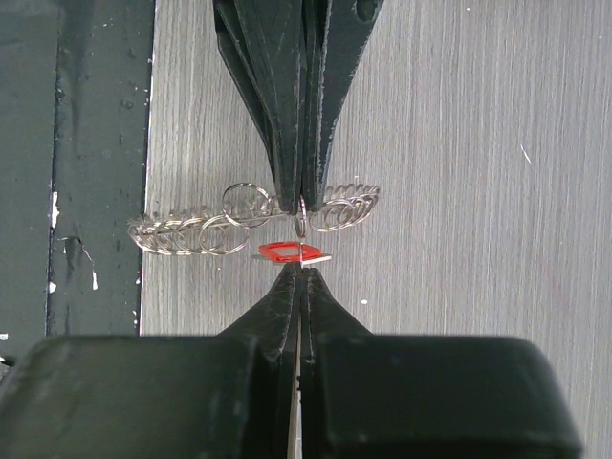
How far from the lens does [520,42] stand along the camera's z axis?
1.274 ft

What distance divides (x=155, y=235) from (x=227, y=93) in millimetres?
124

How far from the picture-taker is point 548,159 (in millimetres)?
408

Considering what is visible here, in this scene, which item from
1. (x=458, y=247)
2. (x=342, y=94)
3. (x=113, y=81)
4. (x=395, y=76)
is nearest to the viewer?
(x=342, y=94)

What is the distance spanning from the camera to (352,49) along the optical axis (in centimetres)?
11.2

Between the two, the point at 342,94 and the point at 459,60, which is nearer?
the point at 342,94

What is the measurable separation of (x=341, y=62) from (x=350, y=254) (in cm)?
23.6

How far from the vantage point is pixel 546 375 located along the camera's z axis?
0.107ft

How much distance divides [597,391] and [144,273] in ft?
1.731

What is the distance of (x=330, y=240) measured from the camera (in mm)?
329

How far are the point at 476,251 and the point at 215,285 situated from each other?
0.857 ft

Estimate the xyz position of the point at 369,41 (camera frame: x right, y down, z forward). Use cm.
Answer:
(5.6, -16.8, 33.4)

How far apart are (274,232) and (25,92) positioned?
200mm

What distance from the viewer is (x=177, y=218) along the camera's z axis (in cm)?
28.7

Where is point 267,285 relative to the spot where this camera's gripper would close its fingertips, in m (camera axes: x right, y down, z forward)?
(-0.031, 0.029, 0.164)

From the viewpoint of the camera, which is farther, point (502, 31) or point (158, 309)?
point (502, 31)

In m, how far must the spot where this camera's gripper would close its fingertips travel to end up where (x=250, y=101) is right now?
0.076

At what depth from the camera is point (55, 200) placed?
0.856ft

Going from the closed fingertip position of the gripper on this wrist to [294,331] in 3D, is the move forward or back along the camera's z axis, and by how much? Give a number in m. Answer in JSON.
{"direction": "back", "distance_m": 0.066}

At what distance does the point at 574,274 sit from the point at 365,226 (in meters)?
0.276

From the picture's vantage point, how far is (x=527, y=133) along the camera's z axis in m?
0.396

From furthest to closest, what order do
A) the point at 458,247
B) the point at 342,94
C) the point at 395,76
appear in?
the point at 458,247
the point at 395,76
the point at 342,94

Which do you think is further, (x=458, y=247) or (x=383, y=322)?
(x=458, y=247)

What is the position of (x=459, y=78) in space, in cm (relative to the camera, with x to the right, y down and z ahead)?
(15.0, -14.8, 36.6)

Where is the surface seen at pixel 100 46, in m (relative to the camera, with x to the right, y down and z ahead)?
(-0.148, -0.131, 0.266)

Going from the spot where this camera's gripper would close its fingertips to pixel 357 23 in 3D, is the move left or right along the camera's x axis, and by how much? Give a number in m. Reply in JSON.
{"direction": "right", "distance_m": 0.017}

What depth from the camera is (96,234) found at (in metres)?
0.271
